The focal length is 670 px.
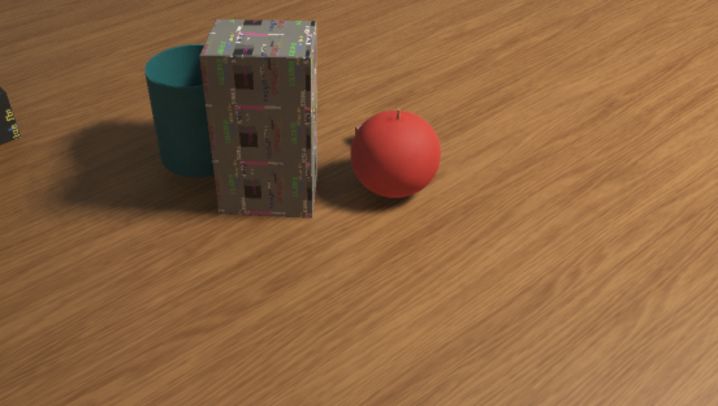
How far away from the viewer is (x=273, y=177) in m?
0.580

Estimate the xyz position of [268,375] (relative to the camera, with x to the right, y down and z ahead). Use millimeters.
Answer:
(-64, 123, 479)

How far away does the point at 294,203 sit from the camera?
598mm

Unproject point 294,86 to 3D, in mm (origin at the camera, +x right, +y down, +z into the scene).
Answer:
(-50, -91, 521)

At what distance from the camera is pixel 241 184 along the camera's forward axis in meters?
0.585

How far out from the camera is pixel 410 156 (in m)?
0.587

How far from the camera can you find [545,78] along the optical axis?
32.11 inches

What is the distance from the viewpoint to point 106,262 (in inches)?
21.89

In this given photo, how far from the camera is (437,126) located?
2.397ft

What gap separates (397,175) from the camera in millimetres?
590

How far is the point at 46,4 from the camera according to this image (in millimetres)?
956

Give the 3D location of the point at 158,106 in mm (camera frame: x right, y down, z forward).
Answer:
(-186, -90, 608)

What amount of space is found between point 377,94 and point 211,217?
27.2 centimetres
